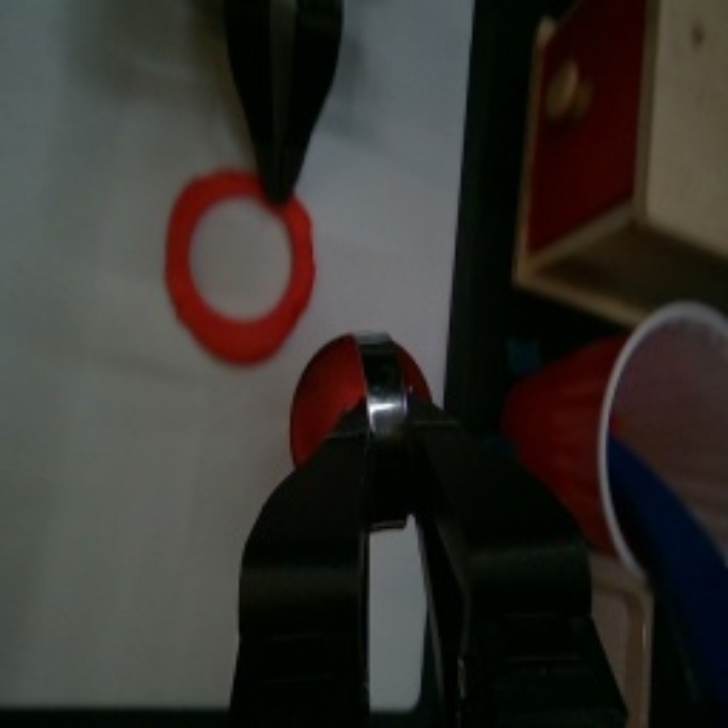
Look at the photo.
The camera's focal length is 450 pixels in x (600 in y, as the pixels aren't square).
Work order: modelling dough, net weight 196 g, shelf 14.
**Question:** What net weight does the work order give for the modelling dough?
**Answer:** The work order gives a net weight of 196 g.

**Question:** Where along the depth axis is the round metal cutter seen at column 388, row 393, counting from the camera?
**Answer:** 0.119 metres

**Question:** Camera-to-spot at column 100, row 356 range?
**Answer:** 0.225 metres

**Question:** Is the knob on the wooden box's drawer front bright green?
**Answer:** No, it's a plain wood colour.

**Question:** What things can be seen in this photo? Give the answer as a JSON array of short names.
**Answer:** ["red ring", "red rounded piece", "shiny metal band", "black gripper jaws", "red container with a white rim", "blue object", "wooden box with a red drawer", "white surface"]

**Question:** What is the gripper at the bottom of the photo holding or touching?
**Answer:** It is holding a shiny, curved metal band.

